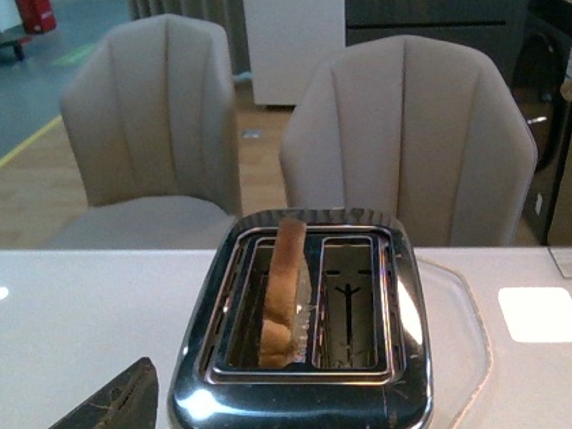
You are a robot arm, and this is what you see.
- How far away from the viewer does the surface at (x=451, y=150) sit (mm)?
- ~1105 mm.
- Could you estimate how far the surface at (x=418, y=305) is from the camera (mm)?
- ~360 mm.
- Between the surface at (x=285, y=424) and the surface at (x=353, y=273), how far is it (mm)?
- ~192 mm.
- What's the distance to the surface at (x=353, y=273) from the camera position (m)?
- ~0.448 m.
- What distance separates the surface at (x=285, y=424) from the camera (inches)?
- ~10.8 in.
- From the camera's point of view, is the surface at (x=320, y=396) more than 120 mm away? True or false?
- True.
